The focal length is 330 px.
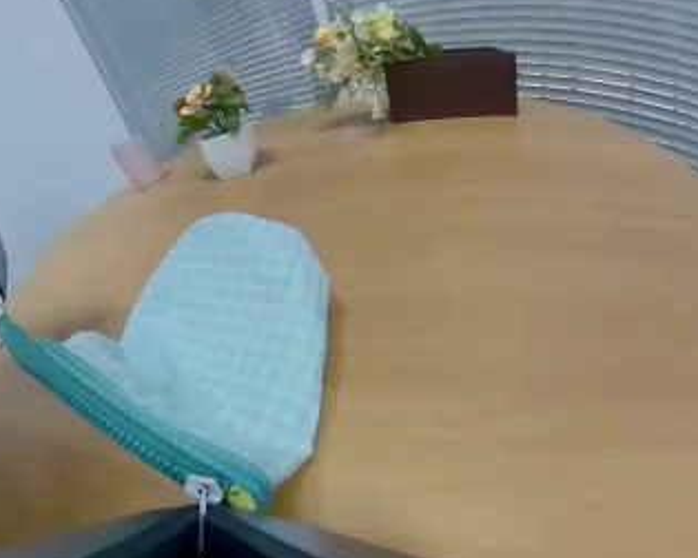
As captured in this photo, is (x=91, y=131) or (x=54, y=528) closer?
(x=54, y=528)

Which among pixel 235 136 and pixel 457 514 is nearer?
pixel 457 514

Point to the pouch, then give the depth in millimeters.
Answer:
(227,335), 171 millimeters

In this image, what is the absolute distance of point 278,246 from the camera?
196 mm

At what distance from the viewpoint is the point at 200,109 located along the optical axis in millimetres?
425

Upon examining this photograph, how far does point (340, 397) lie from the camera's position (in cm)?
17.2

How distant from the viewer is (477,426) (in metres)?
0.156

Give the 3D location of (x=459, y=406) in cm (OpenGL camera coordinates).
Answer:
(5.7, -5.9, -16.6)

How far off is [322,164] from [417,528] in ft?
1.416

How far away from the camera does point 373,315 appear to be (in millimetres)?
221

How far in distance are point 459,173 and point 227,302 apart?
0.301m

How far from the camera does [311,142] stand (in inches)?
22.09

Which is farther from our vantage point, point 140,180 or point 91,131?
point 91,131

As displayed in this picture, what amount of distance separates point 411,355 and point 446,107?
49.2 cm

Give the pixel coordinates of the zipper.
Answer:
(103, 408)

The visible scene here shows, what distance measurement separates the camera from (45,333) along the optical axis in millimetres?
248

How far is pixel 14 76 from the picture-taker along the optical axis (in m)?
0.904

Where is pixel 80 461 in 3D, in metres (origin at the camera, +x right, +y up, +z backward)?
(-0.155, -0.110, -0.137)

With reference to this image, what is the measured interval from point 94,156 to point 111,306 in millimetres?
1519
